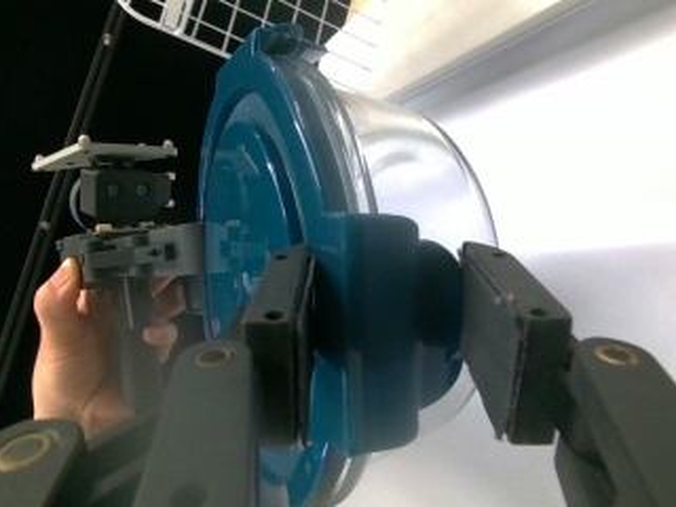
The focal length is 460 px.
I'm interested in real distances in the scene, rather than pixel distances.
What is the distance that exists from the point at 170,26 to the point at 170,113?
1.05 m

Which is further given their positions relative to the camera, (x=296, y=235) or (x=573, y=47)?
(x=573, y=47)

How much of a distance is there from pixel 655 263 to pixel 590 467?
146 mm

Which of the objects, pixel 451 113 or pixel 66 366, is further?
pixel 451 113

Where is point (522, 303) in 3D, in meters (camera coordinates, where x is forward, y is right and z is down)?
(0.075, 0.030, 0.008)

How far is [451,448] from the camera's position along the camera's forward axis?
0.25 metres

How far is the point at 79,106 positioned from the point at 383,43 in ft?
3.64

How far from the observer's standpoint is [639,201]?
0.619ft

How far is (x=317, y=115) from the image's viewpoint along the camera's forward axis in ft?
0.37

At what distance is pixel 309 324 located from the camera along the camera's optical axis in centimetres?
8.6

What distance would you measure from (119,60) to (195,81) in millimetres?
206

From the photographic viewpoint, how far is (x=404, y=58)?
1.281 feet

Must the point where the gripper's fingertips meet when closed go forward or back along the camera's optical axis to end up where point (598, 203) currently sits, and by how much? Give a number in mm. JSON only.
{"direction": "forward", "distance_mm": 92}

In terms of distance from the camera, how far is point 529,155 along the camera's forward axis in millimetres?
250

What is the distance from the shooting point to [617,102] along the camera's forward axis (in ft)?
0.69

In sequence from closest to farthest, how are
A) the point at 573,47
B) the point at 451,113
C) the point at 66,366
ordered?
the point at 573,47, the point at 66,366, the point at 451,113

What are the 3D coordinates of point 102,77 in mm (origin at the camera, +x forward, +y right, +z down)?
(1263, -645, -484)

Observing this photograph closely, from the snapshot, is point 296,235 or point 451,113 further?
point 451,113

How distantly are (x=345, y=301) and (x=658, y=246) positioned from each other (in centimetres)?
15.4

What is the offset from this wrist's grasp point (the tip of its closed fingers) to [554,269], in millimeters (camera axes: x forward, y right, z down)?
(104, 93, 1)

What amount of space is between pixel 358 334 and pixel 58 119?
4.624 feet

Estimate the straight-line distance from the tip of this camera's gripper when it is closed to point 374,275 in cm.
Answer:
2.5

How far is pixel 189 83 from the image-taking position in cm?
135.9

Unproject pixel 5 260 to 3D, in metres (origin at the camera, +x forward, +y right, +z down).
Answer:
(1.142, -0.822, 0.018)

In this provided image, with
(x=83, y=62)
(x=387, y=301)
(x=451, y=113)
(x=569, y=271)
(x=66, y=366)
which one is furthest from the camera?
(x=83, y=62)

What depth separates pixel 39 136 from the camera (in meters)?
1.20

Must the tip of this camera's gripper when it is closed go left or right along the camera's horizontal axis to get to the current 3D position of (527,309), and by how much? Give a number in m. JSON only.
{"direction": "right", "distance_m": 0.019}
